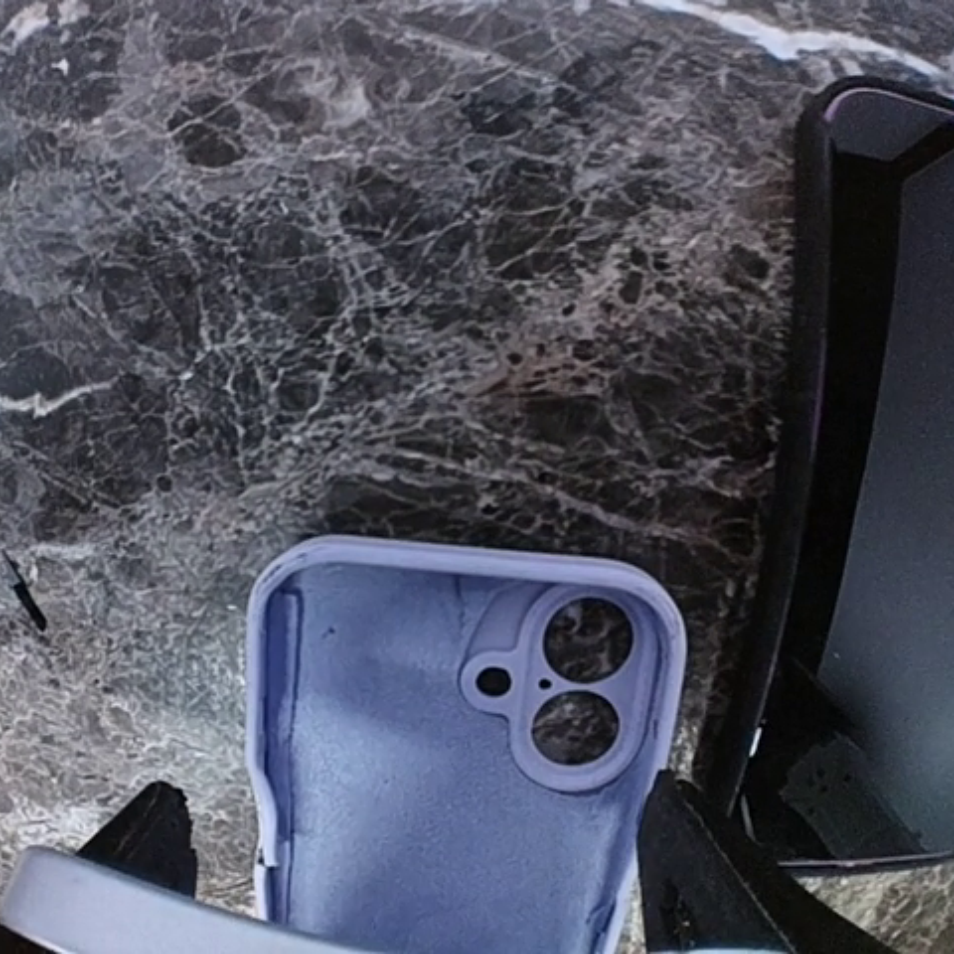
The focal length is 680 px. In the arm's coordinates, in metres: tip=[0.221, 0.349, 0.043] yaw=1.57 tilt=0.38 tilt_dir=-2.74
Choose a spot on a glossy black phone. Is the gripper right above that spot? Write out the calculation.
Glossy black phone: at (901, 666)
Where the gripper would land: (441, 744)
Error right in the picture ≈ 0.086 m
Error up in the picture ≈ 0.016 m
Picture right, in the arm's axes = (cos(yaw), sin(yaw)) = (cos(1.57), sin(1.57)) = (0.001, 1.000)
Picture up, in the arm's axes = (-sin(yaw), cos(yaw)) = (-1.000, 0.001)
Move = error right * picture right + error up * picture up = 0.086 * (0.001, 1.000) + 0.016 * (-1.000, 0.001) = (-0.016, 0.086) m
New position = tip + move = (0.221, 0.349) + (-0.016, 0.086) = (0.205, 0.435) m
Length of the move = sqrt((-0.016)^2 + 0.086^2) = 0.087 m
Lined up (within 0.02 m)? 0.087 >= 0.02, so no
